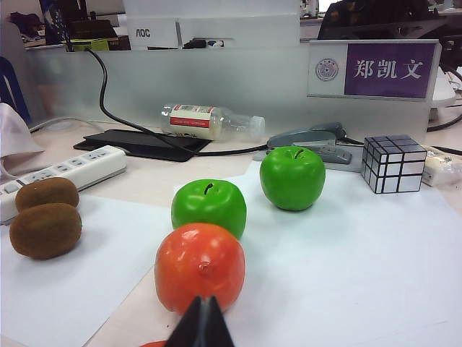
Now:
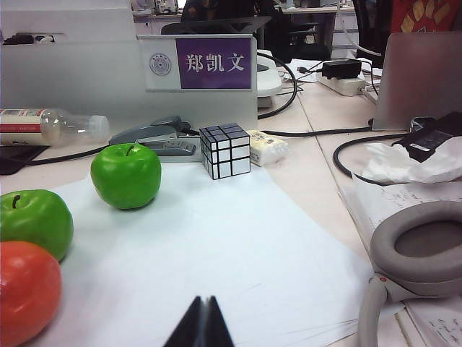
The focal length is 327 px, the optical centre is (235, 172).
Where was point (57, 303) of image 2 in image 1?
[240, 289]
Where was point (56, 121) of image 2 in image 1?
[222, 118]
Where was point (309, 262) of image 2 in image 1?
out of view
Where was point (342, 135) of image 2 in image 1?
out of view
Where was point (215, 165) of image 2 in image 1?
[381, 178]
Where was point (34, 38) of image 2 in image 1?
[207, 43]
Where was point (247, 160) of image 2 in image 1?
[419, 178]
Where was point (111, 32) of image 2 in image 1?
[276, 37]
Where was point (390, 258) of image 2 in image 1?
out of view
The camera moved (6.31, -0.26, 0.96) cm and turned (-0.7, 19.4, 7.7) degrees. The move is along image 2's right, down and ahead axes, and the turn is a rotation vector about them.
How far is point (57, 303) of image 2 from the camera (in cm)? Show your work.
Same point in image 1: (240, 289)
Lens distortion: small
With the camera's turn undone = (240, 289) rotated by (0.7, -19.4, -7.7) degrees = (143, 296)
Parallax in x = 143 − 57 = 86 px
Pixels from centre = 143 − 235 = -92 px
Depth = (focal length × move right − pixels from centre × move ahead) / parallax = (327 × 6.31 − (-92) × 0.96) / 86 = (2063.37 − (-88.32)) / 86 = 2151.69 / 86 = 25.0 cm
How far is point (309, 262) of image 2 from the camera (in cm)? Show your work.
Same point in image 1: out of view, so can't triangulate
Estimated depth ≈ 31.7 cm
